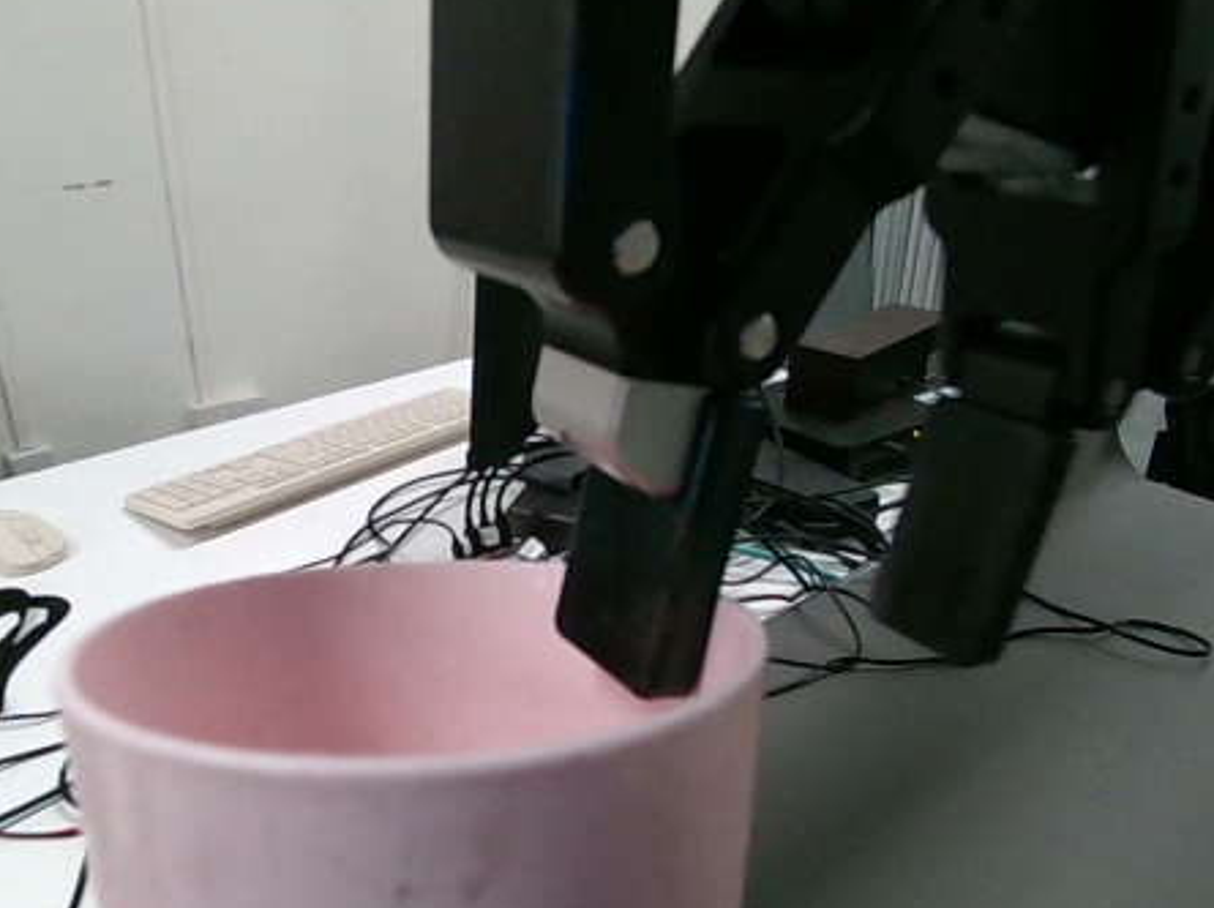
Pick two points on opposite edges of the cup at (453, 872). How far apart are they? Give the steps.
Real size ≈ 5.9 cm
Edges: (94, 872), (746, 872)
Apparent size = 746 - 94 = 652 px
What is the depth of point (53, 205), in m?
2.002
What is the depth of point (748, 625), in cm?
11.0
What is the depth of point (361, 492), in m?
1.084
